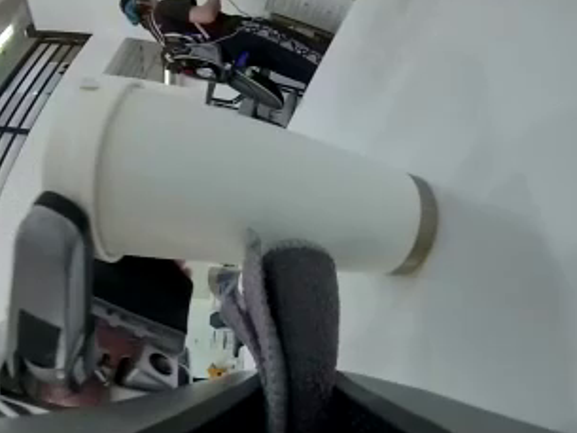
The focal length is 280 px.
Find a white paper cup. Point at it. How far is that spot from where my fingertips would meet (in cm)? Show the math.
Where the fingertips would meet: at (285, 369), depth ≈ 10.7 cm
White paper cup: at (169, 174), depth ≈ 10.4 cm
Ahead = object depth - fingertip depth = 10.4 - 10.7 = -0.3 cm
Right of the fingertips ≈ -4.5 cm
Down from the fingertips ≈ -7.6 cm
Total distance = √(ahead² + right² + down²) = √((-0.3)² + (-4.5)² + (-7.6)²) = 8.8 cm
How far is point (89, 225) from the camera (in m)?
0.097
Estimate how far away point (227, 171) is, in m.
0.112
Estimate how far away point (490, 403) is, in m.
0.099
